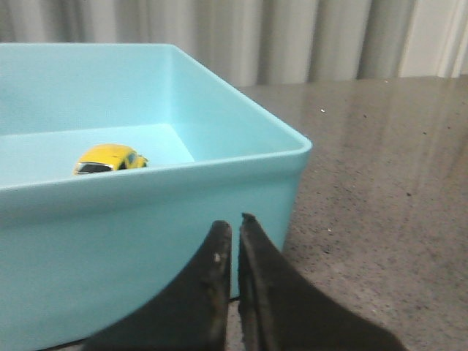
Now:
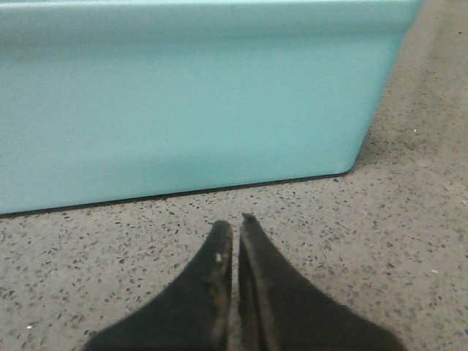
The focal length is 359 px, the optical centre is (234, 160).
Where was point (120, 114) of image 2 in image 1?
[27, 277]
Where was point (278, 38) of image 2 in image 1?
[189, 192]
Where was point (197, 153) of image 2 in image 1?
[114, 298]
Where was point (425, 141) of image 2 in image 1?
[338, 242]
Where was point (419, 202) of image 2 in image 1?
hidden
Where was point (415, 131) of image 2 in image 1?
[329, 231]
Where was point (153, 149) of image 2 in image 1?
[65, 303]
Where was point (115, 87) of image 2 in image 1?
[22, 254]
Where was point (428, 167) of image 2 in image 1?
[342, 272]
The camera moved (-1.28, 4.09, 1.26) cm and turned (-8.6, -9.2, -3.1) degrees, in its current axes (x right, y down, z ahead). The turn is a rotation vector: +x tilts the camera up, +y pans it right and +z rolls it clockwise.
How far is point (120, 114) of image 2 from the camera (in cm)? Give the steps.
Same point in image 1: (27, 277)
Lens distortion: small
Without the rotation = (27, 277) rotated by (8.6, 9.2, 3.1) degrees = (99, 205)
Shift in y = 205 - 114 = 91 px
Pixels from centre = 205 - 160 = 45 px
Depth = (focal length × move down - pixels from centre × move ahead) / shift = (359 × 4.09 - 45 × 1.26) / 91 = (1468.31 - 56.7) / 91 = 1411.61 / 91 = 15.5 cm
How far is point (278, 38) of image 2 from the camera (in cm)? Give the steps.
Same point in image 1: (189, 192)
Lens distortion: small
Without the rotation = (189, 192) rotated by (8.6, 9.2, 3.1) degrees = (247, 137)
Shift in y = 137 - 38 = 99 px
Pixels from centre = 137 - 160 = -23 px
Depth = (focal length × move down - pixels from centre × move ahead) / shift = (359 × 4.09 - (-23) × 1.26) / 99 = (1468.31 - (-28.98)) / 99 = 1497.29 / 99 = 15.1 cm
